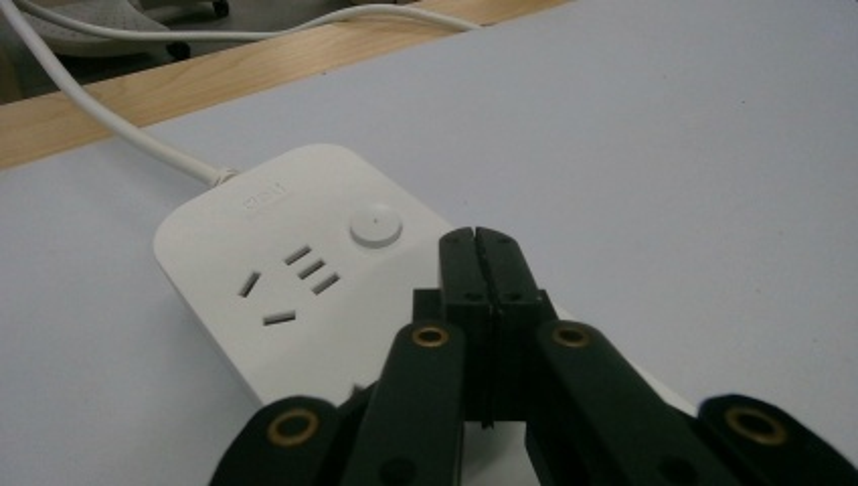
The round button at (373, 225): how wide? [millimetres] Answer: roughly 14 millimetres
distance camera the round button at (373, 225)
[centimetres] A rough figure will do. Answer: roughly 12 centimetres
